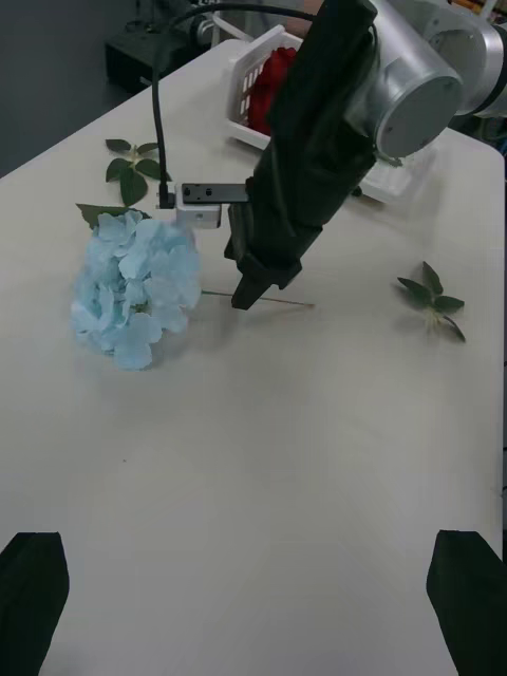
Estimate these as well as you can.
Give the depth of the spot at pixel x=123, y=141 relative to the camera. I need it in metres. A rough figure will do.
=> Approx. 0.65 metres
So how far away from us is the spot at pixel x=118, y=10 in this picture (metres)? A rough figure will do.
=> Approx. 2.80 metres
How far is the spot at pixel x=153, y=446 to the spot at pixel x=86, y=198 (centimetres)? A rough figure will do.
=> Approx. 37 centimetres
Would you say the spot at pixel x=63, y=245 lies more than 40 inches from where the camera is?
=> Nope
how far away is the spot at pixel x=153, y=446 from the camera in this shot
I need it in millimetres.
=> Approx. 395 millimetres
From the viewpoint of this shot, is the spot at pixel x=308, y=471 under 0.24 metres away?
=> Nope
